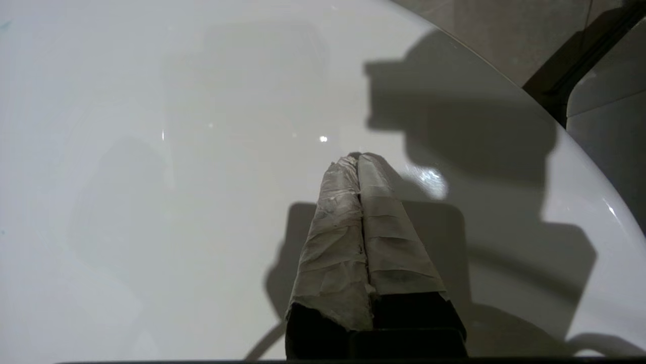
What's the depth of the point at (x=563, y=106) in this frame (inches)? Number only. -> 13.4
Please report the distance between the lens and the point at (x=485, y=46). Give it in inches. Number only. -> 20.7
What's the spatial distance between the point at (x=630, y=60) and the point at (x=485, y=46) (inches)? Number only. -> 9.3
Between the point at (x=528, y=70) and the point at (x=642, y=158), which is further from where the shot was taken? -> point at (x=528, y=70)
distance from camera to the point at (x=630, y=60) (inches)? Number only. -> 12.5
Estimate, in the real 3D scene, the distance from the point at (x=563, y=106) to the point at (x=642, y=158). Give it in inches. Number only. -> 3.7
Based on this photo, what's the distance between the point at (x=528, y=70) and the point at (x=626, y=128) (inches)? Number only. -> 9.4
